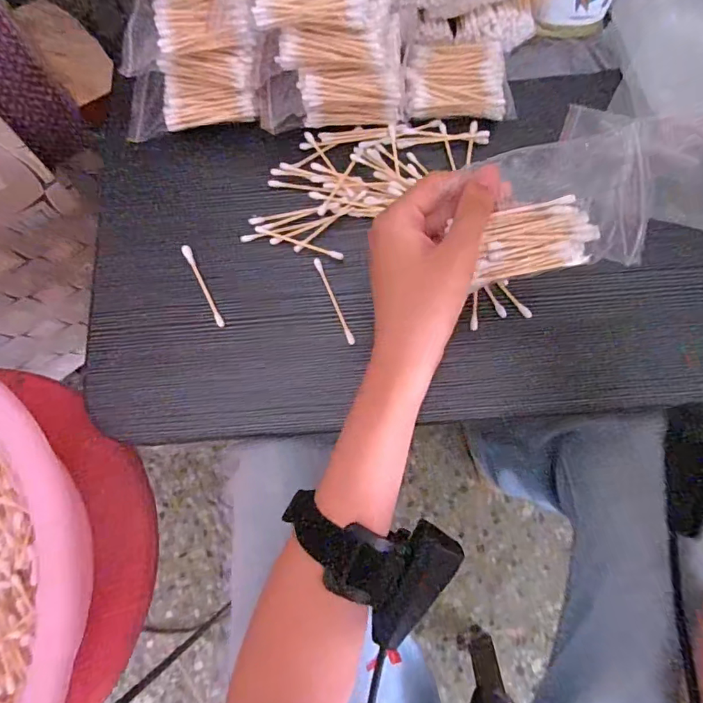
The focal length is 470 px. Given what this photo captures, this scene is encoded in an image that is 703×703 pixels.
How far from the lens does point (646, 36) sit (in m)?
0.362

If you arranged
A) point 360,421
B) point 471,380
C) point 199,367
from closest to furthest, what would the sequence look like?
point 360,421, point 471,380, point 199,367

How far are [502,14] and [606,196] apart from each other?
19.1 cm

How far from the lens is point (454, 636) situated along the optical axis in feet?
2.374

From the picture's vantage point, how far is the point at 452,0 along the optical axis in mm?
337

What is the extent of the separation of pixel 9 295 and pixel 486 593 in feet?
2.551

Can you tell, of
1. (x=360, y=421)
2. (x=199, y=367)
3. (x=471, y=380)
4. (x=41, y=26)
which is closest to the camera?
(x=360, y=421)

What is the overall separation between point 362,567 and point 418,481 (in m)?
0.538

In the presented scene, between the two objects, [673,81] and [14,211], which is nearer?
[673,81]

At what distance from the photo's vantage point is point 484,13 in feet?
1.145

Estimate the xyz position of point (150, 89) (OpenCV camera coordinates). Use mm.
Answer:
(-161, -211, 373)

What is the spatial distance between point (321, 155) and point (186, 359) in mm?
192

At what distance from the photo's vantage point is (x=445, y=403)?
1.146ft

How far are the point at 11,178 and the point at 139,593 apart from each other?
380 millimetres

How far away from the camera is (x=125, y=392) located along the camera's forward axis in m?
0.346

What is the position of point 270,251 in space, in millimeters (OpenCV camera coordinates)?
(-70, -88, 407)

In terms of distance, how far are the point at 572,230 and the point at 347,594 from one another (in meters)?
0.235

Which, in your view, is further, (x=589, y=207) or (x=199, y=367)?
(x=199, y=367)

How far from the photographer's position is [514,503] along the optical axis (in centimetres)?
75.9

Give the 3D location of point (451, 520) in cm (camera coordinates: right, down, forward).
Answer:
(16.1, 27.0, 76.4)

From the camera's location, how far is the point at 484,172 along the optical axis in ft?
0.833

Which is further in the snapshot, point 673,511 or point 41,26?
point 41,26

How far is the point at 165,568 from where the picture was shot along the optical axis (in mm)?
771
